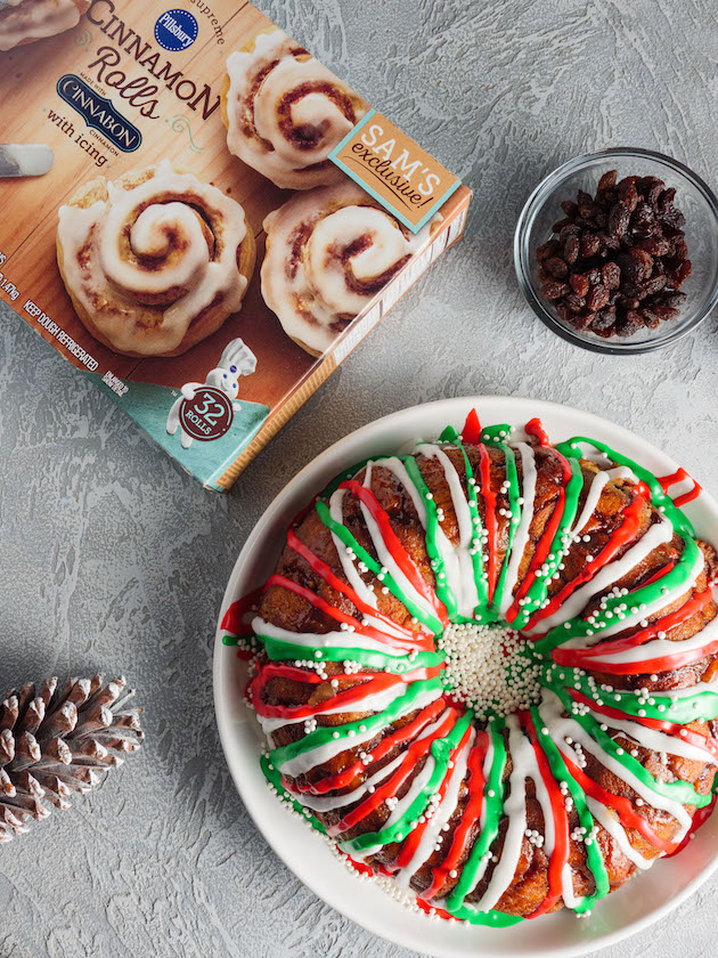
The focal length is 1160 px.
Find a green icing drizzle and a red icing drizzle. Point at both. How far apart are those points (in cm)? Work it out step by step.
Green icing drizzle: pixel (580, 812), depth ≈ 54.4 cm
Red icing drizzle: pixel (557, 823), depth ≈ 54.1 cm
Offset across the image ≈ 1.2 cm
Depth offset = 54.4 − 54.1 = 0.3 cm
Total distance = √(offset across the image² + depth offset²) = √(1.2² + 0.3²) = 1.2 cm
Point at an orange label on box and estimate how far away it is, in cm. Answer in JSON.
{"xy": [394, 170], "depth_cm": 58.4}
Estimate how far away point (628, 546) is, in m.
0.55
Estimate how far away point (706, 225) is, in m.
0.64
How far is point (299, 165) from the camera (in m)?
0.59
